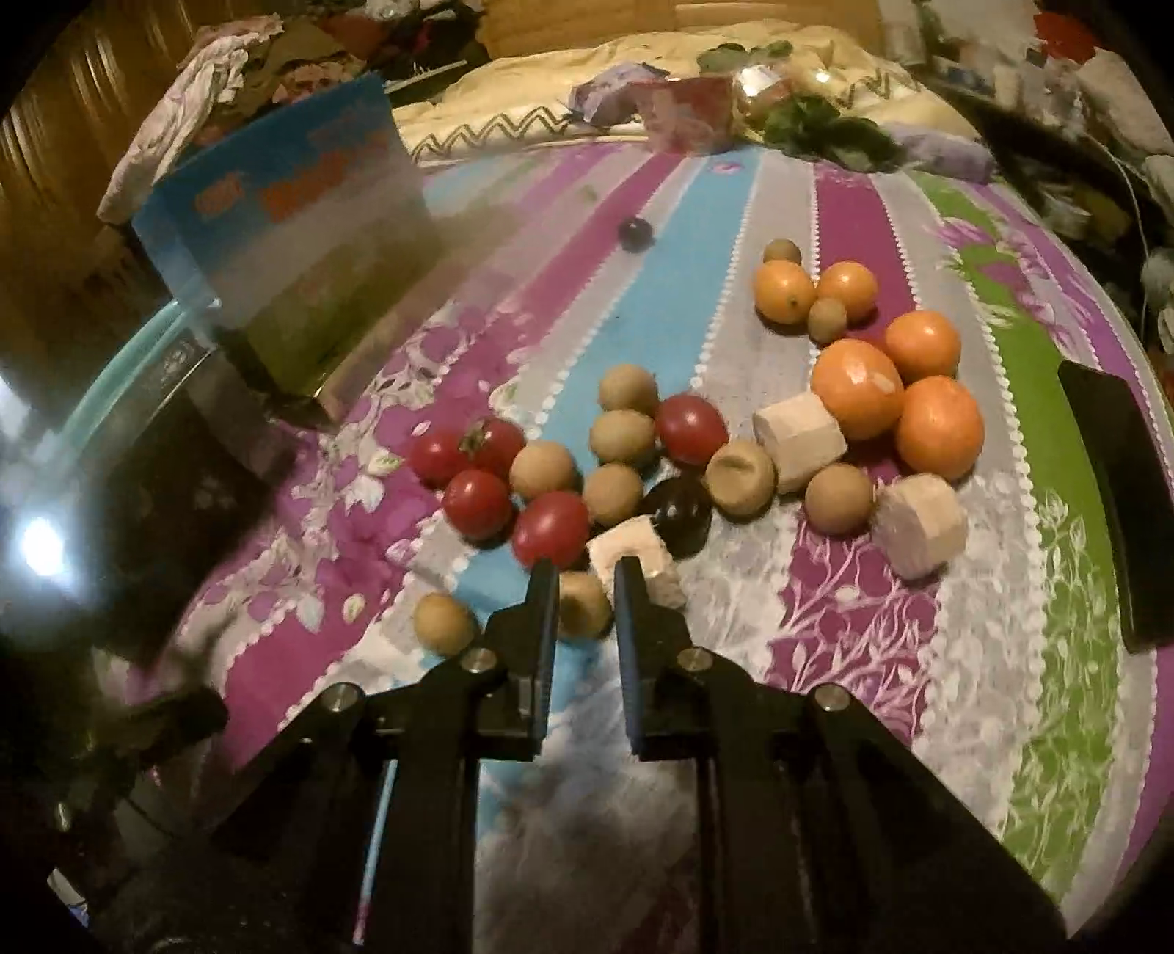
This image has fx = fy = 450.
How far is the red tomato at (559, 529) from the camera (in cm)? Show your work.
Physical size: about 2.6 cm
Endpoints: (514, 528), (589, 531)
Apparent size = sqrt((589 - 514)^2 + (531 - 528)^2) = 75 px
Distance = focal length * physical size / apparent size = 450 * 2.6 / 75 = 15.6 cm
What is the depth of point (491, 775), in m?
0.116
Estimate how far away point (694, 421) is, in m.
0.164
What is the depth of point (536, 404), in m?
0.214
